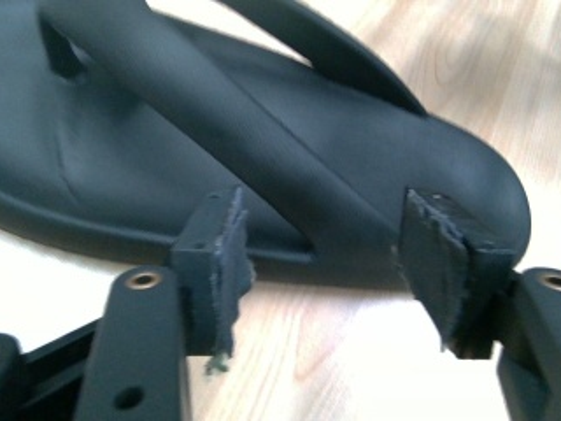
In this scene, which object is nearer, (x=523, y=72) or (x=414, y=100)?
(x=414, y=100)

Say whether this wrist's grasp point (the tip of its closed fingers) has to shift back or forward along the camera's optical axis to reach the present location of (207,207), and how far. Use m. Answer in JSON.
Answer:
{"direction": "back", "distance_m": 0.018}

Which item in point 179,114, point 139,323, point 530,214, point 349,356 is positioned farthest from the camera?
point 530,214

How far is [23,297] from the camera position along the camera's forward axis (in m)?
0.14

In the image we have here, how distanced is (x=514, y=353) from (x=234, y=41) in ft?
0.61

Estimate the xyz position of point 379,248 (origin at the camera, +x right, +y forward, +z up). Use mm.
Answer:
(40, 151, -15)

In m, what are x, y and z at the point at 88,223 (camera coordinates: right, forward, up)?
(-0.071, 0.141, -0.005)

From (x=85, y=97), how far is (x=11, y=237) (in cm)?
6.3

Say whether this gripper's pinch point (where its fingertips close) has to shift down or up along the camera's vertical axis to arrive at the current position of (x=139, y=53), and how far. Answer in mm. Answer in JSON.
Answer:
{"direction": "up", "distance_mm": 47}

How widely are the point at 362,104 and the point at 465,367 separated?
0.14 m

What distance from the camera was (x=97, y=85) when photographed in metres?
0.16

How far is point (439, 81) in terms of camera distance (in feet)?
0.81

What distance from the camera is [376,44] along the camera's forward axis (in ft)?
0.78

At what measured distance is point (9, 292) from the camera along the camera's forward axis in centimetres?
13.4

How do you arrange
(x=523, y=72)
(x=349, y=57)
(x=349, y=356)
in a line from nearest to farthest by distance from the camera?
(x=349, y=356) < (x=349, y=57) < (x=523, y=72)

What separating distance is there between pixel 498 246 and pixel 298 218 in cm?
7.4

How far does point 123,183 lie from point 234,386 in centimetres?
8.9

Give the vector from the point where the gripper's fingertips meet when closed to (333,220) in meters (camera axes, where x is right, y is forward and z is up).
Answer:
(0.008, 0.028, -0.002)

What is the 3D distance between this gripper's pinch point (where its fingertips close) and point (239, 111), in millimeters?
40

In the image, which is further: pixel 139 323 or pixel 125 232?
pixel 125 232

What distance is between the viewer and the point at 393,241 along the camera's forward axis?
0.495 ft

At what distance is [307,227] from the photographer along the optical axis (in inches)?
5.64

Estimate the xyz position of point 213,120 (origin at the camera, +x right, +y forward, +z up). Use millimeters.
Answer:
(-21, 117, 28)

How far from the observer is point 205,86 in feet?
0.37

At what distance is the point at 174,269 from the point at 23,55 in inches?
5.81

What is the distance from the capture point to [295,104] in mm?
191

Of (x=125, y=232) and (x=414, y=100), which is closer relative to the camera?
(x=125, y=232)
